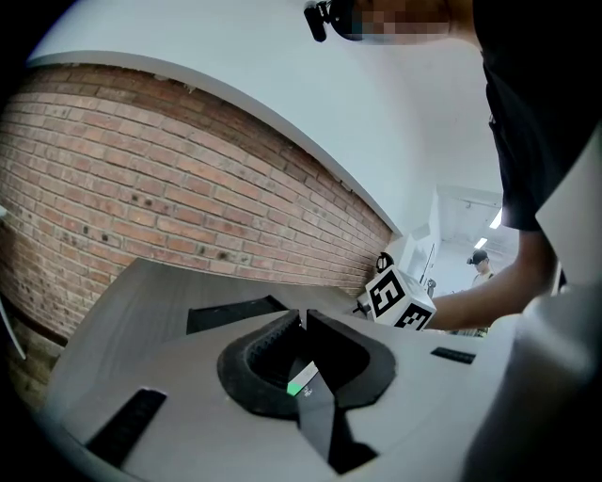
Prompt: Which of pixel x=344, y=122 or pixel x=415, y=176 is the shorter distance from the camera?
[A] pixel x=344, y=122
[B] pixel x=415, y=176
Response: A

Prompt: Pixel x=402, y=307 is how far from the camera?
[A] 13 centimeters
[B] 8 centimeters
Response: A

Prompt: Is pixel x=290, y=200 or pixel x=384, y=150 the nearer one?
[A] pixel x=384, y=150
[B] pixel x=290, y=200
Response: B

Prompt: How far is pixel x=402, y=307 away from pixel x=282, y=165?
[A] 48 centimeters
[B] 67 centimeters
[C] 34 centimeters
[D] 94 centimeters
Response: B

